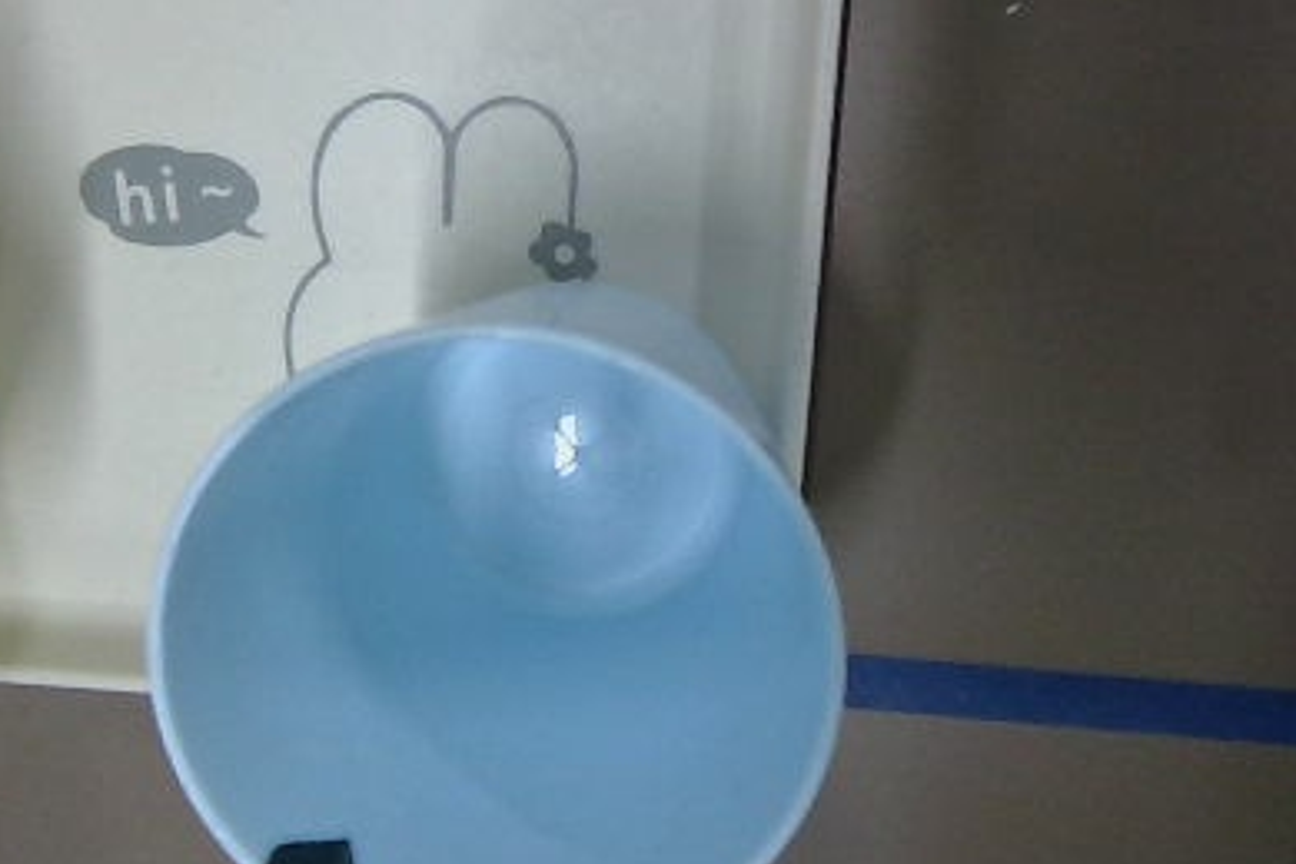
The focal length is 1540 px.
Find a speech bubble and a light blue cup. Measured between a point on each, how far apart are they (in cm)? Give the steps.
Speech bubble: pixel (157, 194), depth ≈ 24.4 cm
Light blue cup: pixel (496, 613), depth ≈ 24.0 cm
Difference across the image ≈ 8.5 cm
Depth difference = 24.4 - 24.0 = 0.4 cm
Straight-line distance = √(difference across the image² + depth difference²) = √(8.5² + 0.4²) = 8.5 cm
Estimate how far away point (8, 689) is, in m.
0.26
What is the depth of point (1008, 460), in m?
0.25
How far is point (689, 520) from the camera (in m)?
0.25
